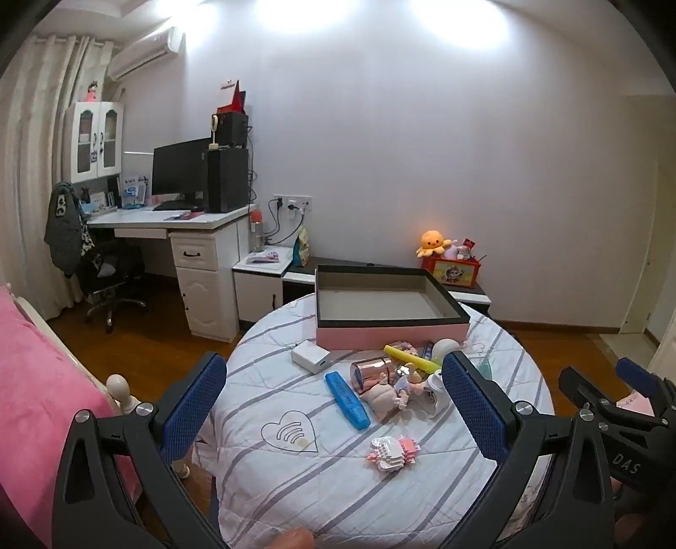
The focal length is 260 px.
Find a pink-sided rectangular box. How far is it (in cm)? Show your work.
Pixel: (367, 307)
Edge pixels: (316, 307), (462, 307)
Span in pixels = 462 - 316 = 146 px
Actual span: about 30.2 cm
Depth = focal length * actual span / span in pixels = 260 * 30.2 / 146 = 53.8 cm
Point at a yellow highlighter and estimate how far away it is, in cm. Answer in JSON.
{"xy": [421, 361], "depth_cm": 35.6}
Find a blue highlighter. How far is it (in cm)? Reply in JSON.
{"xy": [348, 403], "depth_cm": 31.3}
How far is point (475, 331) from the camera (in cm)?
48.4
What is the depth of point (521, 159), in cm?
125.0
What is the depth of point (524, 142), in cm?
120.1
